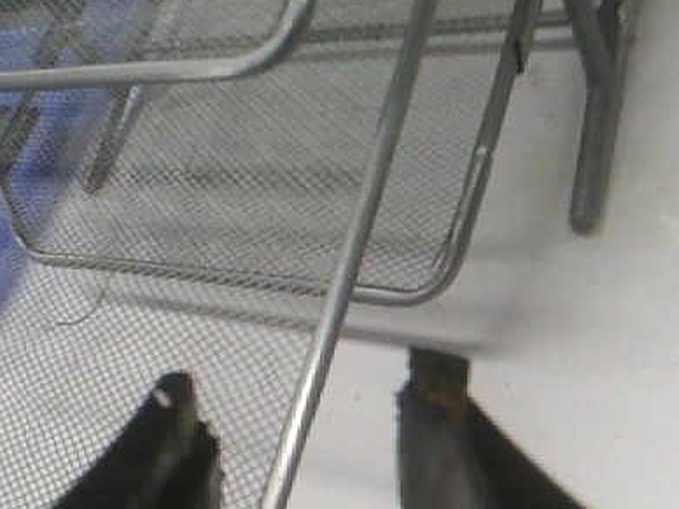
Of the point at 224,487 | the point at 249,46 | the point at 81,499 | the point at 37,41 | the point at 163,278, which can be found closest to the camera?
the point at 81,499

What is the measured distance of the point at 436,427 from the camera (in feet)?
0.31

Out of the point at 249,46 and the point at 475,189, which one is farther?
the point at 475,189

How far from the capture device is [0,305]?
470mm

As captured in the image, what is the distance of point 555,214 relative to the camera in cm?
34.6

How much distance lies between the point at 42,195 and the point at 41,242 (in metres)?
0.04

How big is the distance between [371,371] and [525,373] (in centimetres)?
6.1

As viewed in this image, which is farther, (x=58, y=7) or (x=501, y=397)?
(x=501, y=397)

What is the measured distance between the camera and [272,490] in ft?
0.67

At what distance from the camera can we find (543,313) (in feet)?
1.08

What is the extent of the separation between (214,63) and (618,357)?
17.6 cm

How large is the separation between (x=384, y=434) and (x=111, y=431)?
0.446 ft

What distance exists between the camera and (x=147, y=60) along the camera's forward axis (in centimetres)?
24.8

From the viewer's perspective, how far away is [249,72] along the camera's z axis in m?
0.22

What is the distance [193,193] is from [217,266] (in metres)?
0.05

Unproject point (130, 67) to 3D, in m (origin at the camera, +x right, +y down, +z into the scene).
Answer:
(-0.061, -0.055, 0.247)

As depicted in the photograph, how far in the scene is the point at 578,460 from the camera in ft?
0.98

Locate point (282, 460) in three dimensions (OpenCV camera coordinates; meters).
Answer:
(-0.014, 0.049, 0.207)

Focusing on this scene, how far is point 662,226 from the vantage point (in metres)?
0.32

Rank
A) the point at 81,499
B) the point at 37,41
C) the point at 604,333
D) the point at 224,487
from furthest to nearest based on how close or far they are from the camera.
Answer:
the point at 224,487 → the point at 604,333 → the point at 37,41 → the point at 81,499

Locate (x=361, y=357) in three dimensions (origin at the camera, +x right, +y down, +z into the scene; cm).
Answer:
(0.9, 4.2, 35.4)
